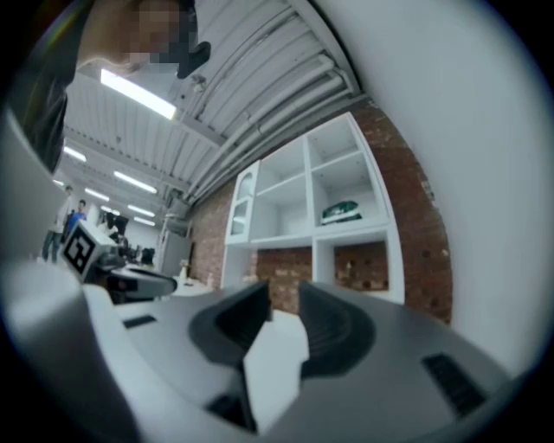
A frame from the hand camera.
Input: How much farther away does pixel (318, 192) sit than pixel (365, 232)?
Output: From the viewpoint, pixel (318, 192) is farther than pixel (365, 232) by approximately 243 millimetres.
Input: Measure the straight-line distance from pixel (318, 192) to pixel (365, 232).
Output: The vector from pixel (318, 192) to pixel (365, 232) has a length of 315 millimetres.
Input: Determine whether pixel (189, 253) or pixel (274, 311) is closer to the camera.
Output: Comparing pixel (189, 253) and pixel (274, 311), the smaller distance from the camera belongs to pixel (274, 311).
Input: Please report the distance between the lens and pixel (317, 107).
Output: Looking through the camera, pixel (317, 107) is about 1039 millimetres away.
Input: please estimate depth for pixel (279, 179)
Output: Along the camera's viewing axis, pixel (279, 179) is 1126 millimetres out.
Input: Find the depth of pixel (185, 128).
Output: The camera sees pixel (185, 128) at a depth of 1360 millimetres.
